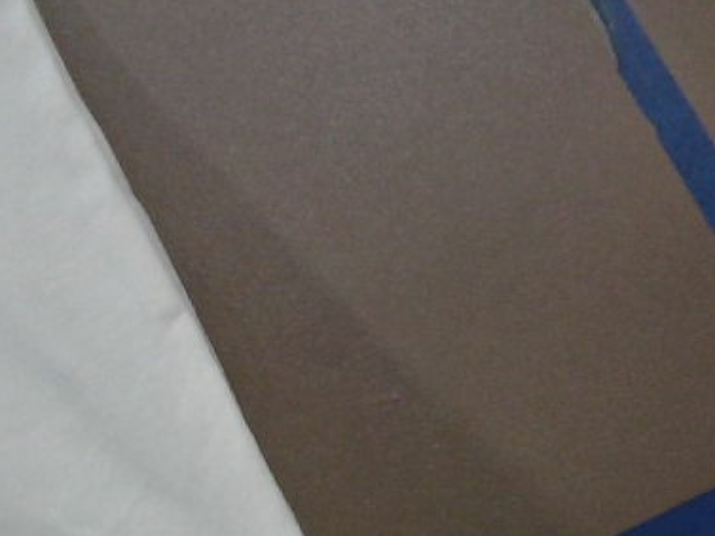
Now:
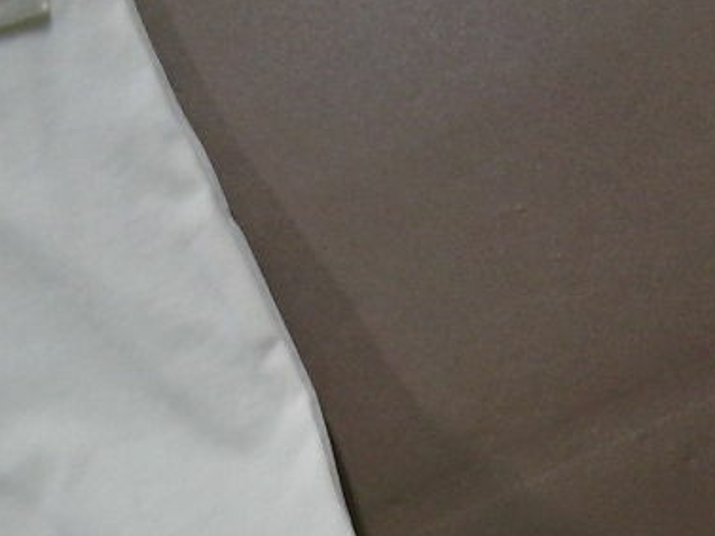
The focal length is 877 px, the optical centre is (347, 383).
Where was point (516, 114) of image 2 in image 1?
[392, 302]
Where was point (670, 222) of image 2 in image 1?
[545, 415]
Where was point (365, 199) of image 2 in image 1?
[242, 386]
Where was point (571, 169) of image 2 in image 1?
[447, 359]
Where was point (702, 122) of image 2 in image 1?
[574, 314]
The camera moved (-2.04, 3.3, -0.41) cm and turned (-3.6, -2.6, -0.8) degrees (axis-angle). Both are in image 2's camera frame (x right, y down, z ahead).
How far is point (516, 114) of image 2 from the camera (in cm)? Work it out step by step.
In image 1: (392, 302)
Lens distortion: small
Without the rotation = (392, 302) rotated by (3.6, 2.6, 0.8) degrees = (434, 247)
Disparity in y = 247 - 114 = 133 px
Pixels from centre = 247 - 383 = -136 px
Depth = (focal length * move down - pixels from centre * move ahead) / disparity = (877 * 3.3 - (-136) * (-0.41)) / 133 = (2894.1 - 55.76) / 133 = 2838.34 / 133 = 21.3 cm
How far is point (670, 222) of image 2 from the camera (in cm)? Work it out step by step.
In image 1: (545, 415)
Lens distortion: small
Without the rotation = (545, 415) rotated by (3.6, 2.6, 0.8) degrees = (587, 363)
Disparity in y = 363 - 222 = 141 px
Pixels from centre = 363 - 383 = -20 px
Depth = (focal length * move down - pixels from centre * move ahead) / disparity = (877 * 3.3 - (-20) * (-0.41)) / 141 = (2894.1 - 8.2) / 141 = 2885.9 / 141 = 20.5 cm
